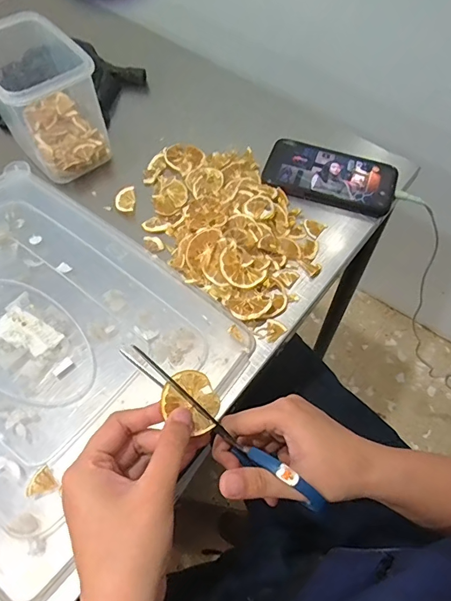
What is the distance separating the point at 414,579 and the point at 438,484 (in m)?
0.082

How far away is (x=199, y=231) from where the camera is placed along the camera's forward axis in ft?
1.505

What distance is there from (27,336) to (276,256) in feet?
0.825

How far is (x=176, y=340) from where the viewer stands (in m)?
0.403

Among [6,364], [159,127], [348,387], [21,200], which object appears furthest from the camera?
[348,387]

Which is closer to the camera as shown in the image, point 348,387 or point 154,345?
point 154,345

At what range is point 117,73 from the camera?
579 millimetres

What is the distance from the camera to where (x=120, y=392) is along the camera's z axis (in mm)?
383

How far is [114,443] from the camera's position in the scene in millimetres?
279

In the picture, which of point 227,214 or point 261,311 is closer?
point 261,311

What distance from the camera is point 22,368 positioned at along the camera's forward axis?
1.280ft

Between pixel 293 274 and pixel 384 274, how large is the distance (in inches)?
30.69

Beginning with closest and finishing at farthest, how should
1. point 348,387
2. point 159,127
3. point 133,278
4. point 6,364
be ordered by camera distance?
point 6,364
point 133,278
point 159,127
point 348,387

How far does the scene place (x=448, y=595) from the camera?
22.2 centimetres

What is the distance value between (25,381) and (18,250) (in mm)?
145

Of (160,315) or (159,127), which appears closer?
(160,315)

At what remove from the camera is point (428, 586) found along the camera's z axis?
0.235m

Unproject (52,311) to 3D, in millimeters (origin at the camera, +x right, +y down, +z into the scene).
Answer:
(-164, 11, 417)

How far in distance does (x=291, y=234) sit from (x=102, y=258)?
19.9 cm

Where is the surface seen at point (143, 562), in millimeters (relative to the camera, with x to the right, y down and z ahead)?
(-45, 143, 231)

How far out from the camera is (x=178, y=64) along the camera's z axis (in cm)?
61.0

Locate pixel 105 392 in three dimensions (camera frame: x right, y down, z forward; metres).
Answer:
(-0.106, 0.082, 0.384)

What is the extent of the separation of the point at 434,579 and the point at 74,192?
0.493 m
